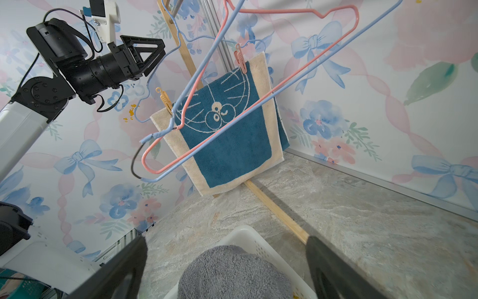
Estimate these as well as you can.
Report the horizontal and vertical correction that brings the gripper in line with the tan clothespin @ (165, 98). Report lengths in metres. Answer in a sentence. -> The alignment correction needed for the tan clothespin @ (165, 98) in the gripper's frame is 0.179 meters to the left and 0.000 meters up.
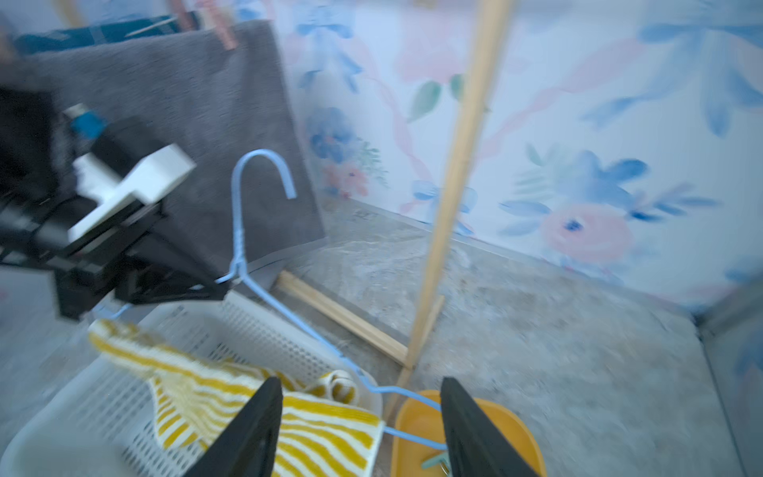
Report the horizontal and vertical correction that brings the gripper in line with the grey towel @ (208, 95). Report lengths in metres. Answer in a sentence. -> The alignment correction needed for the grey towel @ (208, 95) in the gripper's frame is 0.233 meters to the left and 0.089 meters up.
